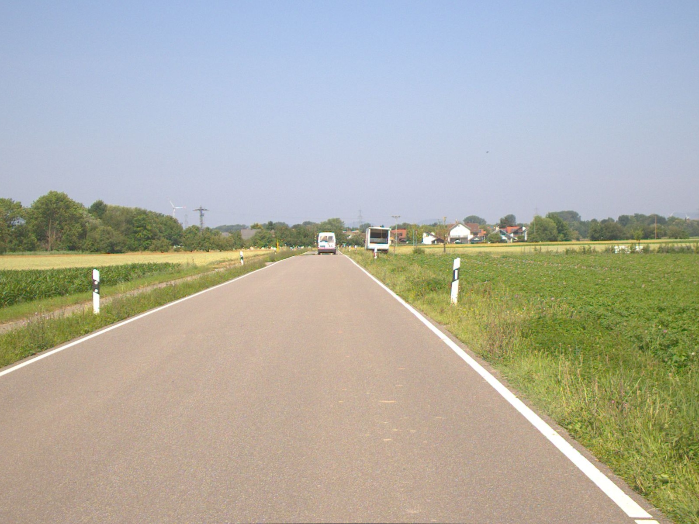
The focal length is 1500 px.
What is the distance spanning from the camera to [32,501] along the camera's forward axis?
28.6 feet

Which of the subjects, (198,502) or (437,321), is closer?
(198,502)

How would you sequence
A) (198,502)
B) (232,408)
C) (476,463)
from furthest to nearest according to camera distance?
(232,408), (476,463), (198,502)

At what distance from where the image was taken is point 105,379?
16.2 metres

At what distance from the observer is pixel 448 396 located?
552 inches

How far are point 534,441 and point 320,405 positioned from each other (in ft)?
8.84

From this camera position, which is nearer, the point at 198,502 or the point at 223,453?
the point at 198,502

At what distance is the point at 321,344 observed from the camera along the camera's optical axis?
20277 millimetres

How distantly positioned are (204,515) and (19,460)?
277 centimetres

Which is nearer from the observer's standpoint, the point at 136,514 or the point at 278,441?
the point at 136,514

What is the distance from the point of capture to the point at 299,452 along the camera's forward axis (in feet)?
34.1

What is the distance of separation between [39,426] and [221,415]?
4.90 ft

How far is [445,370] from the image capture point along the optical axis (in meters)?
16.6

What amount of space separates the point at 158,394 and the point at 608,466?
19.2ft

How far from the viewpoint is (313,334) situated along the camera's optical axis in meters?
22.3

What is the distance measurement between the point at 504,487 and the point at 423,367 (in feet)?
25.6

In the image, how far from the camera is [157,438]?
11.2 meters

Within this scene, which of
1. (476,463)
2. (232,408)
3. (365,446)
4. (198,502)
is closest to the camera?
(198,502)

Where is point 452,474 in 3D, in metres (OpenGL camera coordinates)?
(0.66, -1.35, -9.61)

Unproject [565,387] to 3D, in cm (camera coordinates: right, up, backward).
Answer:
(200, -116, -1382)

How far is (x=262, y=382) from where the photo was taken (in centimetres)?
1509

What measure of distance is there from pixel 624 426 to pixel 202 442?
3.04m

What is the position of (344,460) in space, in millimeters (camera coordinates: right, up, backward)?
(-34, -1329, -10060)
